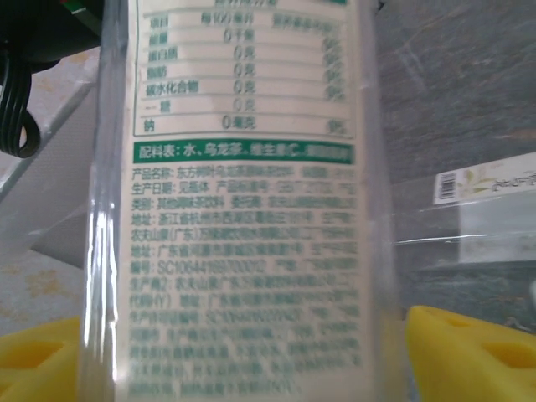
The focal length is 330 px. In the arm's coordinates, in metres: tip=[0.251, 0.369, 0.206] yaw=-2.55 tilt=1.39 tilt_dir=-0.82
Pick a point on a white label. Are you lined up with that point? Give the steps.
White label: pixel (512, 175)
Spot straight below the gripper: below the image
Gap right in the image ≈ 0.092 m
Gap up in the image ≈ 0.124 m
Image right, in the arm's axes = (cos(yaw), sin(yaw)) = (cos(-2.55), sin(-2.55)) = (-0.830, -0.558)
Image up, in the arm's axes = (-sin(yaw), cos(yaw)) = (0.558, -0.830)
Move = gap right × image right + gap up × image up = 0.092 × (-0.830, -0.558) + 0.124 × (0.558, -0.830) = (-0.007, -0.154) m
New position = tip + move = (0.251, 0.369) + (-0.007, -0.154) = (0.244, 0.215) m
Length of the move = √((-0.007)² + (-0.154)²) = 0.154 m
Lined up (within 0.02 m)? 0.154 ≥ 0.02, so no
